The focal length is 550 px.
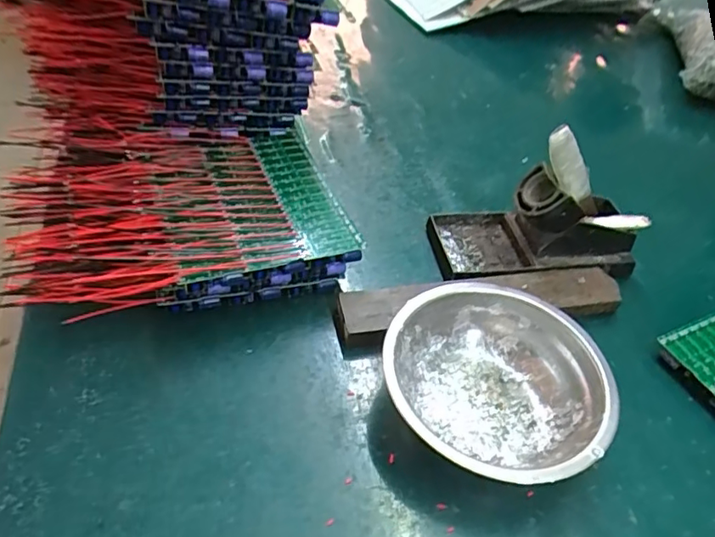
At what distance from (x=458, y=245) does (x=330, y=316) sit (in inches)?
4.85

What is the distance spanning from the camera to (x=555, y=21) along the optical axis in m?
0.84

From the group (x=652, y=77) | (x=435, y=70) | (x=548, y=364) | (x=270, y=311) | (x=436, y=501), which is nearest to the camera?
(x=436, y=501)

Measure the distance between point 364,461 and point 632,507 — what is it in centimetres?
14.8

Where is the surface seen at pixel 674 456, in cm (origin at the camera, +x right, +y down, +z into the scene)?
(18.7, 11.1, 32.2)

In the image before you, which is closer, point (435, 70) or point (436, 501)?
point (436, 501)

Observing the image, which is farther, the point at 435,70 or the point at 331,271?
the point at 435,70

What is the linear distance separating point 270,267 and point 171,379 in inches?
3.55

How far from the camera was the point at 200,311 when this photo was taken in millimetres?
364

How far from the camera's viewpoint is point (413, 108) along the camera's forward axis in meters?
0.59

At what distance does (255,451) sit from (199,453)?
30 millimetres

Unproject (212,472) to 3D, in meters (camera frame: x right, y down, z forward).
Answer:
(-0.077, 0.109, 0.290)

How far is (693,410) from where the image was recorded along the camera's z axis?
343mm

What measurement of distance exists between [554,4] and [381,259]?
1.989 ft

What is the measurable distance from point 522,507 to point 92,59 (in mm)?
420

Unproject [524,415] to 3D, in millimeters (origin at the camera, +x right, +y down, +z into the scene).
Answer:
(101, 89, 330)

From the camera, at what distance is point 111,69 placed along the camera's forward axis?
0.41 meters

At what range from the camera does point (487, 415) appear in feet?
1.07

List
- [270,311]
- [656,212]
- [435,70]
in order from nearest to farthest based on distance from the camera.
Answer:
1. [270,311]
2. [656,212]
3. [435,70]

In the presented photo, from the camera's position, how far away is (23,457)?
286 mm

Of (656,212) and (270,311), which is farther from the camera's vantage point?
(656,212)

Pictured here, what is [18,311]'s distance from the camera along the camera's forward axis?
1.10m

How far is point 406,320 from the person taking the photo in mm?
329
